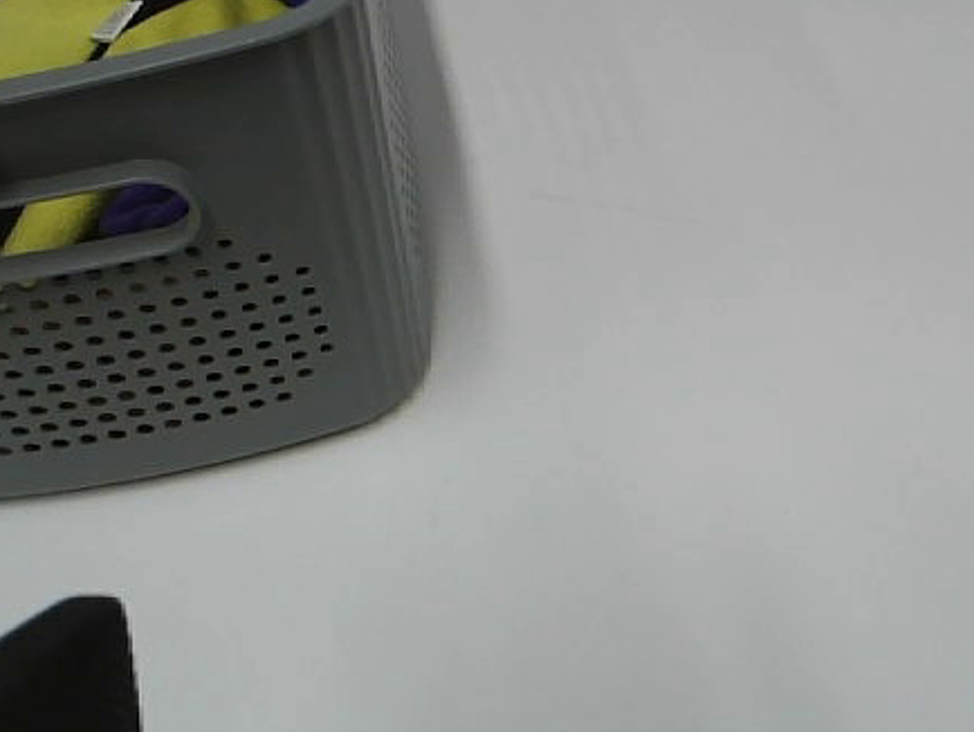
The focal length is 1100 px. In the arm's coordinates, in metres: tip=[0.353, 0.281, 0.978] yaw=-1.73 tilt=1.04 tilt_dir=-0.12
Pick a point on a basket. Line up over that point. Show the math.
Basket: pixel (185, 335)
Spot straight below the gripper: below the picture
Offset right in the picture ~ -0.136 m
Offset up in the picture ~ 0.200 m
Picture right, in the arm's axes = (cos(yaw), sin(yaw)) = (cos(-1.73), sin(-1.73)) = (-0.159, -0.987)
Picture up, in the arm's axes = (-sin(yaw), cos(yaw)) = (0.987, -0.159)
Move = offset right * picture right + offset up * picture up = -0.136 * (-0.159, -0.987) + 0.200 * (0.987, -0.159) = (0.219, 0.102) m
Target = tip + move = (0.353, 0.281) + (0.219, 0.102) = (0.572, 0.383) m
Distance to move = sqrt(0.219**2 + 0.102**2) = 0.242 m
Lined up to begin with (within 0.02 m)? 0.242 >= 0.02, so no
